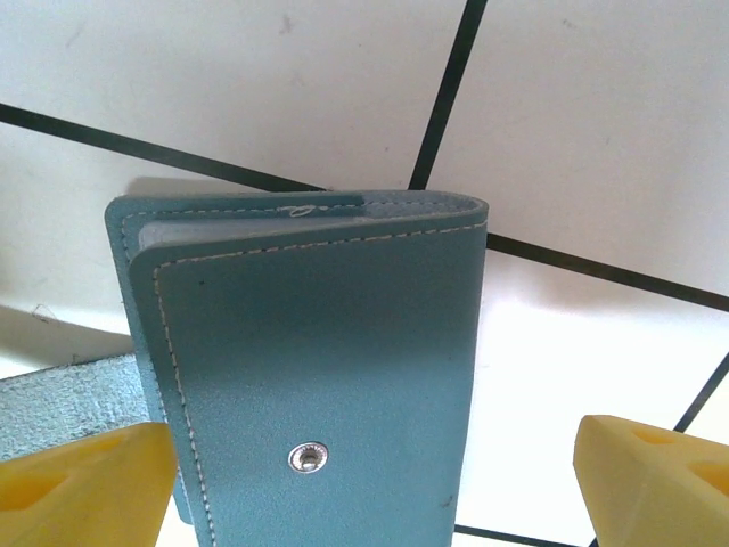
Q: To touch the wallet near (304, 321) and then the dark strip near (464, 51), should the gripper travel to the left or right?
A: Right
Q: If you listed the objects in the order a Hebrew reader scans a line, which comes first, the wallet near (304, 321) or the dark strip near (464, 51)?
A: The dark strip
